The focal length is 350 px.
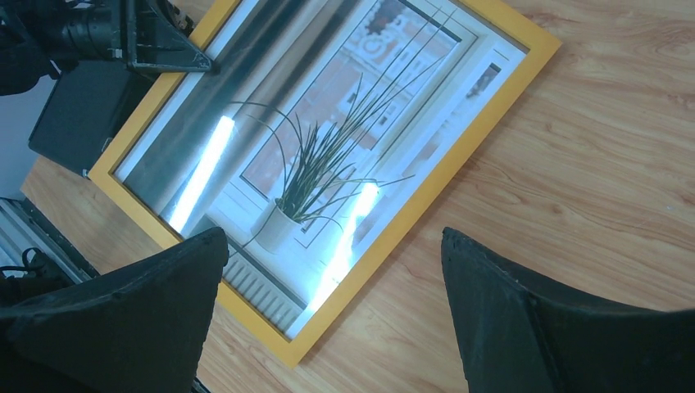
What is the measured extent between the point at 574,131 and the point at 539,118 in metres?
0.03

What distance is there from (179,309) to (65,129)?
0.61 meters

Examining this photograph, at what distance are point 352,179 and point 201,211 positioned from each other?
7.19 inches

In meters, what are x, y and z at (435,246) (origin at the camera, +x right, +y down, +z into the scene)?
(0.095, 0.054, 0.363)

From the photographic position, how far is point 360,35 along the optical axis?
1.304 ft

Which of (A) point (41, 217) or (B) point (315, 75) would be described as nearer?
(B) point (315, 75)

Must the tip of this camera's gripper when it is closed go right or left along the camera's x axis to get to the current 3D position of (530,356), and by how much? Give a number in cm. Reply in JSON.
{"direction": "right", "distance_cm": 4.5}

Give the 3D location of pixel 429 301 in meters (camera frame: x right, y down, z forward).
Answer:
(0.086, 0.108, 0.352)

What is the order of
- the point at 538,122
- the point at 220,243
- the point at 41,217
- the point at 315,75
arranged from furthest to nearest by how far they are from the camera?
the point at 41,217 > the point at 315,75 > the point at 538,122 > the point at 220,243

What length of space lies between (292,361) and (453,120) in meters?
0.31

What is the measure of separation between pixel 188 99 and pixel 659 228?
49.1 centimetres

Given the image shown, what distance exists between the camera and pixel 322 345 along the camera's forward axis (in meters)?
0.39

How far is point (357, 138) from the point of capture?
1.296ft

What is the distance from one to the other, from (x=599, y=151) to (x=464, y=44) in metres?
0.17

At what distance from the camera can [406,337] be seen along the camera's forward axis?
1.158 ft

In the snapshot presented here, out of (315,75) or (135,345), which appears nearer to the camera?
(135,345)

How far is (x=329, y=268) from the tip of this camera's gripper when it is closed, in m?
0.24

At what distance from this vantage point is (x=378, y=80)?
15.44 inches

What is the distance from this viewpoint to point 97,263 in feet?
1.83

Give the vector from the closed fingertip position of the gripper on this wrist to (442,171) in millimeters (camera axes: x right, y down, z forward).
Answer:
(108, -42, 215)

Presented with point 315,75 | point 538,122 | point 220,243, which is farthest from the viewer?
point 315,75

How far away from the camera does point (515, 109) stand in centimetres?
36.4

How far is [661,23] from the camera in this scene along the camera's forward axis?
1.083ft

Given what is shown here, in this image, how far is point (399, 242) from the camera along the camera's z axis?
1.240 feet

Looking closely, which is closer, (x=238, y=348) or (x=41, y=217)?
(x=238, y=348)

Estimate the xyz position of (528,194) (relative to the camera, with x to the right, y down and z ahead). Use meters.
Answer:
(0.180, 0.000, 0.341)

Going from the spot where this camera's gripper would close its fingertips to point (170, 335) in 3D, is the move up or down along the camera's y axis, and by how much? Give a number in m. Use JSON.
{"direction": "down", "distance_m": 0.023}
